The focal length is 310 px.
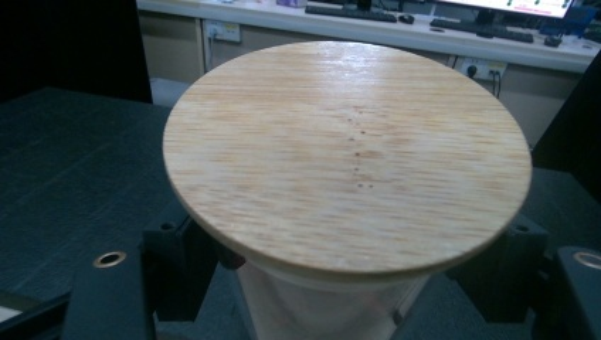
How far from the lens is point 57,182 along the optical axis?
537 millimetres

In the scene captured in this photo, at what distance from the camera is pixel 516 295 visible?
0.237 ft

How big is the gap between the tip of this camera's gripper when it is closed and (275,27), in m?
1.464

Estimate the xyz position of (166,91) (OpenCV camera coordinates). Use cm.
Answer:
(-67.2, -39.5, 154.6)

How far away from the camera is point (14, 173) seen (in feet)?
1.792

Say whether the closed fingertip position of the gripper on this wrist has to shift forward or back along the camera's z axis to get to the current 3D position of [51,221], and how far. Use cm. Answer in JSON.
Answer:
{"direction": "forward", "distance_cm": 35.2}

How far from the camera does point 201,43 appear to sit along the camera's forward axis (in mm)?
1540

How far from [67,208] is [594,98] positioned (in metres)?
1.372

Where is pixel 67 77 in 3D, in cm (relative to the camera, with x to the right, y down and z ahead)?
(-94.4, -37.6, 124.0)

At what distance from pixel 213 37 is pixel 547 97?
1545mm

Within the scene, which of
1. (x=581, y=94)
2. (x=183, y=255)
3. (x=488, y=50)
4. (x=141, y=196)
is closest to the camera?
(x=183, y=255)

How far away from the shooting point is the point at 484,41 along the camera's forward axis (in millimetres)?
1271

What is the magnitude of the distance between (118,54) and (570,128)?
1.738m

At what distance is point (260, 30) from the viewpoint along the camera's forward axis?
1454 millimetres

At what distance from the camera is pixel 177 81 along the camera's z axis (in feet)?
5.525

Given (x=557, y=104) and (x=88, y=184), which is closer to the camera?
(x=88, y=184)

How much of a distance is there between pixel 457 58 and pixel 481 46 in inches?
3.81

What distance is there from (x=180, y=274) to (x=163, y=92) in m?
1.652

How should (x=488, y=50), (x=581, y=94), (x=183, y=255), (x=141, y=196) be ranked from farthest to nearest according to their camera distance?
(x=488, y=50) > (x=581, y=94) > (x=141, y=196) > (x=183, y=255)

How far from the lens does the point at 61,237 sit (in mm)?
443

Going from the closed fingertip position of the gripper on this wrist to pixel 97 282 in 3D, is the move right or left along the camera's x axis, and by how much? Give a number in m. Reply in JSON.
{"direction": "left", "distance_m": 0.047}

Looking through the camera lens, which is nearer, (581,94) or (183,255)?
(183,255)

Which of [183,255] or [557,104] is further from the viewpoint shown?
[557,104]

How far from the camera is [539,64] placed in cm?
124.2

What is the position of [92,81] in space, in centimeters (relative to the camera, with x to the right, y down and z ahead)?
(-88.0, -37.5, 129.9)

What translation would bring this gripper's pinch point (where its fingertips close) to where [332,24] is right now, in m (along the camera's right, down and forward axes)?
(0.134, -0.646, 1.241)

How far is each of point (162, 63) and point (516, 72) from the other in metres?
1.703
